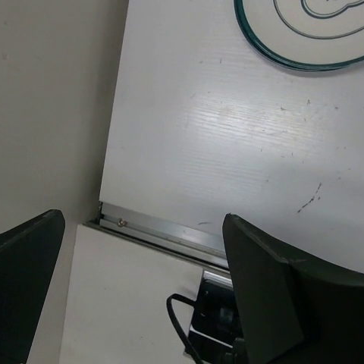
Are the gripper fingertips closer than 18 inches to the white plate at (320, 31)? True or false?
=> true
